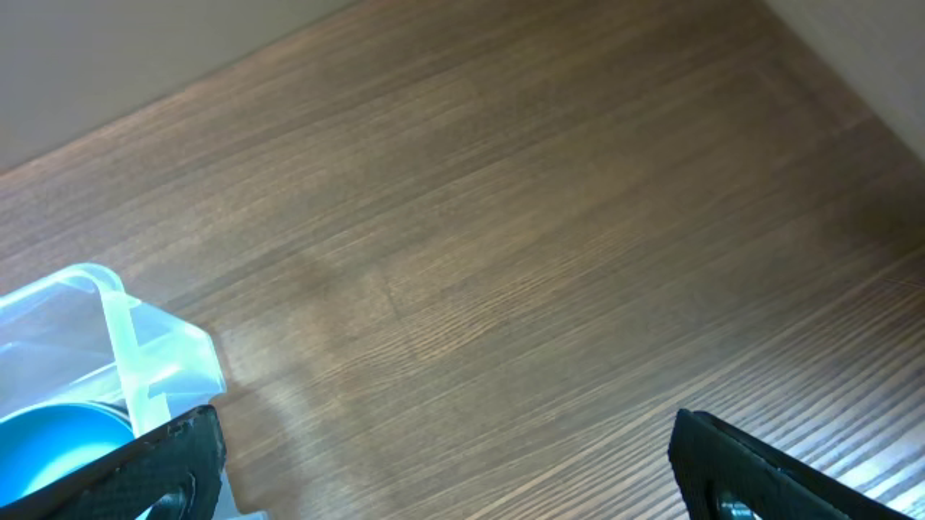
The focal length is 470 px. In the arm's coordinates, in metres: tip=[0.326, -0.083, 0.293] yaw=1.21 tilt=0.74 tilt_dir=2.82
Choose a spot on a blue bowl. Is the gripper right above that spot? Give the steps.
Blue bowl: at (42, 448)
Going straight down, the gripper lands at: (471, 413)
Offset right in the image ≈ -0.324 m
Offset up in the image ≈ -0.028 m
Image right, in the arm's axes = (cos(yaw), sin(yaw)) = (cos(1.21), sin(1.21)) = (0.353, 0.936)
Image up, in the arm's axes = (-sin(yaw), cos(yaw)) = (-0.936, 0.353)
Move = offset right × image right + offset up × image up = -0.324 × (0.353, 0.936) + (-0.028) × (-0.936, 0.353) = (-0.088, -0.313) m
Target = tip + move = (0.326, -0.083) + (-0.088, -0.313) = (0.238, -0.396) m
Distance to move = √((-0.088)² + (-0.313)²) = 0.325 m
Lined up (within 0.02 m)? 0.325 ≥ 0.02, so no
